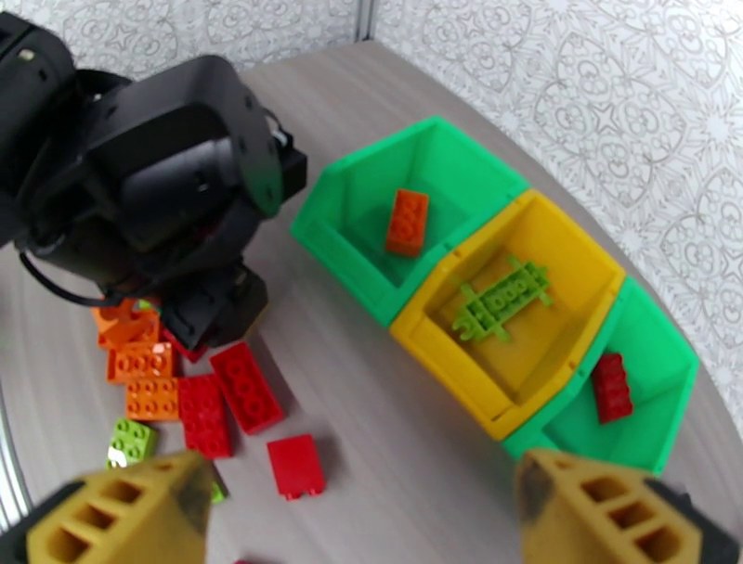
Q1. which way do i move the gripper sideways to get away from the lime green lego @ (481, 318)?
A1. left

Q2. Hey, can you tell whether the orange brick @ (406, 234) is left or right of the gripper in this picture?
A2. right

Q3. Determine whether a 100 mm forward translation of the gripper moves the fingertips beyond the point level with the lime green lego @ (481, 318).
A3. no

